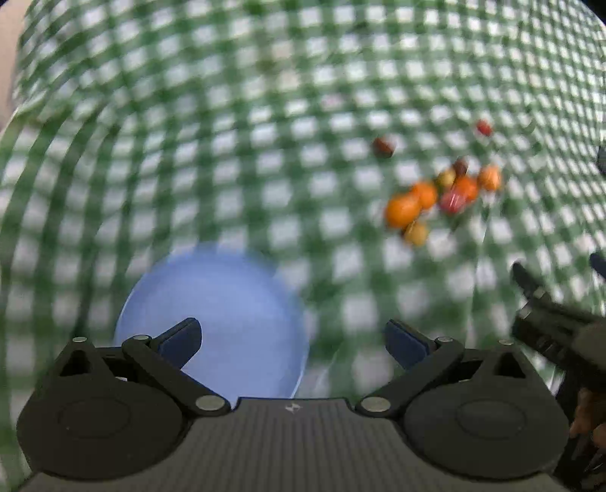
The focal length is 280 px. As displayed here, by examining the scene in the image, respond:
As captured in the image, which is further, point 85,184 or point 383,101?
point 383,101

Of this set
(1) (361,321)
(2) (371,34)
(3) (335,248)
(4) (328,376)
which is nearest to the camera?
(4) (328,376)

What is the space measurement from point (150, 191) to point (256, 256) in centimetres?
19.5

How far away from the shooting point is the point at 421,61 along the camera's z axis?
16.16 inches

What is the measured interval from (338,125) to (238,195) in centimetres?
19.3

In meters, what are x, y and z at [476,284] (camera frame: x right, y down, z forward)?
(0.211, 0.036, 0.277)

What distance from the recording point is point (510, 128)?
391 millimetres

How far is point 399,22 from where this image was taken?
1.209ft

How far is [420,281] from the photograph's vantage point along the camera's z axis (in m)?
0.285

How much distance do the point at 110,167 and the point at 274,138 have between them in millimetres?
273

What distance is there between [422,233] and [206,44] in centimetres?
44.1

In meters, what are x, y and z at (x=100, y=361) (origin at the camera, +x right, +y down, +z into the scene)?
(-0.059, 0.033, 0.066)

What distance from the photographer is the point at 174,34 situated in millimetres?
328

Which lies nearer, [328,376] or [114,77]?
[328,376]

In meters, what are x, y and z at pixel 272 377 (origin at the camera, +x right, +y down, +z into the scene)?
(-0.021, 0.118, 0.246)

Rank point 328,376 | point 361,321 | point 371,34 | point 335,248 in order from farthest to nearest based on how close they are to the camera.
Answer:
point 371,34 > point 335,248 > point 361,321 > point 328,376

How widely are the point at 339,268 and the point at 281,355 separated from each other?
0.111 meters

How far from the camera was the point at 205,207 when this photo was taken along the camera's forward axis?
350 millimetres

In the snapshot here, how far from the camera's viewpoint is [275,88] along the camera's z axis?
423 millimetres

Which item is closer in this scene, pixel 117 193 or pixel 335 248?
pixel 335 248

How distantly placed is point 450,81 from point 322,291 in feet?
1.585

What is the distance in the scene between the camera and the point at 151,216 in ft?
1.136

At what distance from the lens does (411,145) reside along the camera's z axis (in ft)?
1.251
